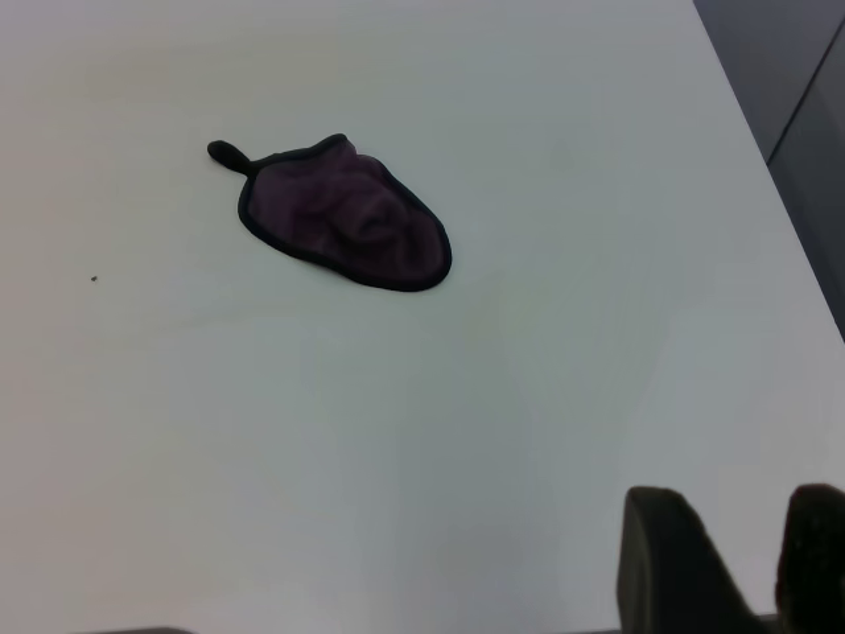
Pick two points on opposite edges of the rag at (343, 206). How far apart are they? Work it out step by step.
Actual size ~ 21.6 cm
Edge pixels: (208, 152), (451, 249)
Size in the image = sqrt((451 - 208)**2 + (249 - 152)**2) = 262 px
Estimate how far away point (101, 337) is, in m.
0.553
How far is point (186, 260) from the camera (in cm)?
59.0
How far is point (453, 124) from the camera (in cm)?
67.8
